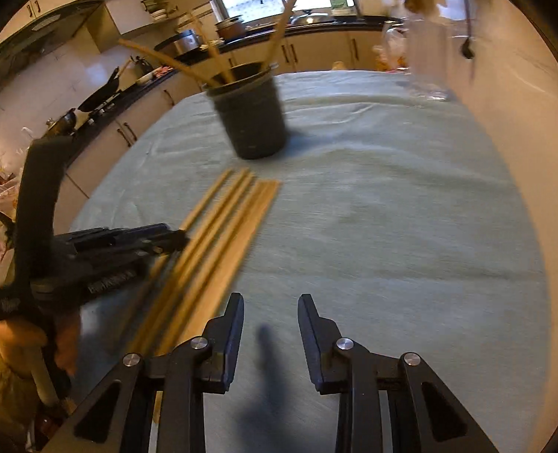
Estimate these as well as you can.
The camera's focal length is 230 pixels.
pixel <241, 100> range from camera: 8 inches
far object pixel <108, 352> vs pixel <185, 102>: Pixel <185, 102>
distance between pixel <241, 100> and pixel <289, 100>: 7 inches
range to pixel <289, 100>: 14 inches
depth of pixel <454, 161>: 7 inches
